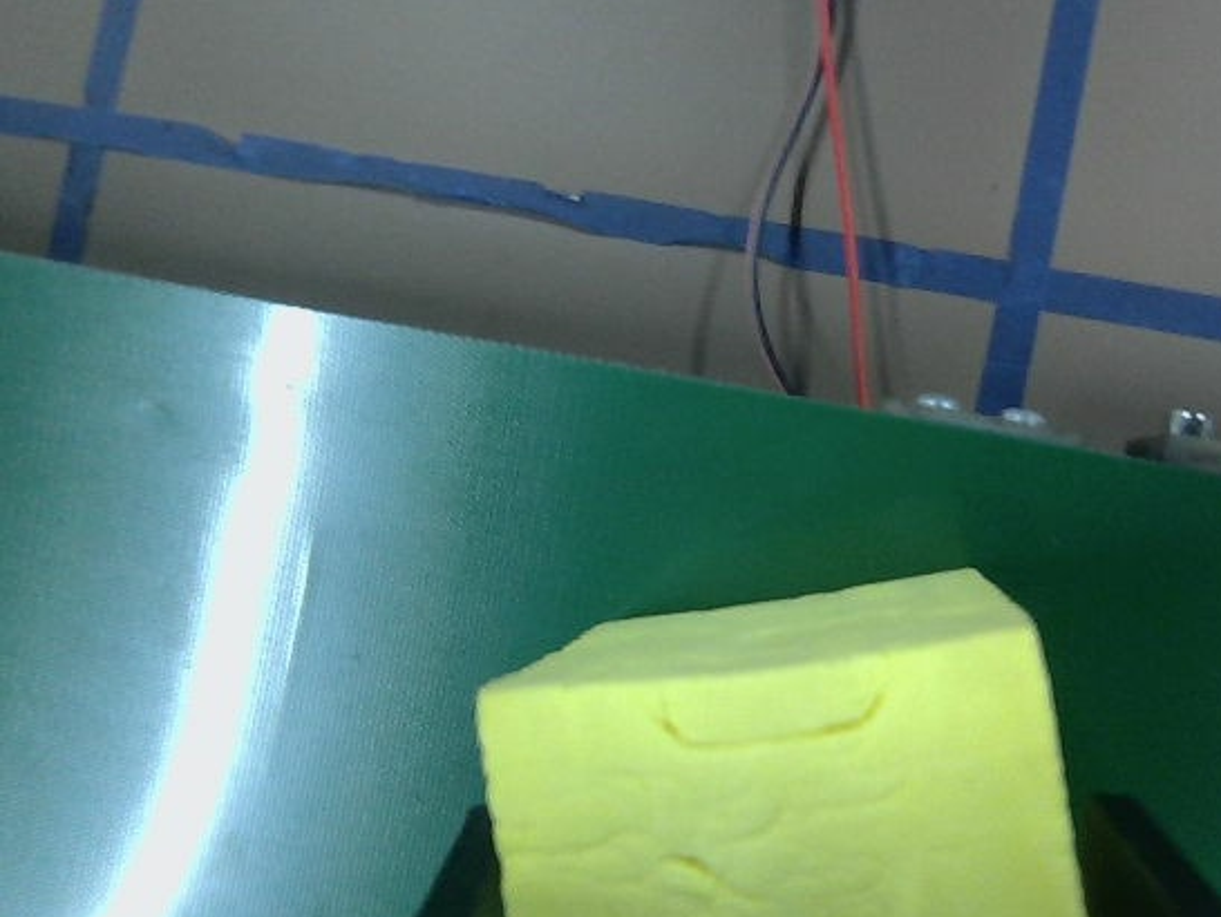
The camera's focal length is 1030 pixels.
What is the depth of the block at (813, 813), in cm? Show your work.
Physical size: about 7.3 cm
Edges: (499, 861), (1063, 776)
Size in the image = sqrt((1063 - 499)^2 + (861 - 776)^2) = 570 px
Depth = focal length * physical size / size in the image = 1030 * 7.3 / 570 = 13.2 cm
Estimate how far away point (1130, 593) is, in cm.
16.3
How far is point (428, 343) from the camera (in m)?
0.18
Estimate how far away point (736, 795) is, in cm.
13.3
